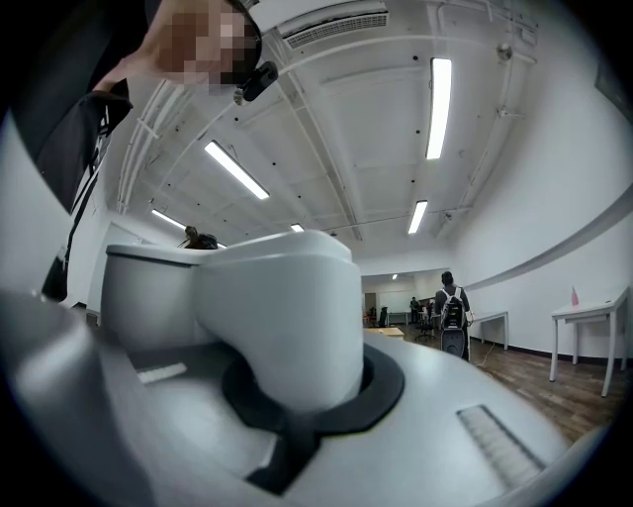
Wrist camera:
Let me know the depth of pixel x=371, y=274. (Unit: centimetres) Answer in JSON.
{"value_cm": 413.4}
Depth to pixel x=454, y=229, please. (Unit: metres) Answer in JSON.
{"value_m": 3.133}
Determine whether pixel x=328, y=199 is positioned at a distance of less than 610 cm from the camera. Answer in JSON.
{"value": true}
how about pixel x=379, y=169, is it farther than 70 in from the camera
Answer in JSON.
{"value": true}
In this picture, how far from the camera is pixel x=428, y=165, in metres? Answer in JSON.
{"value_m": 1.970}
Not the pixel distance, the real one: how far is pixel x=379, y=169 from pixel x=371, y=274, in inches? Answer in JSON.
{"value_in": 111.5}
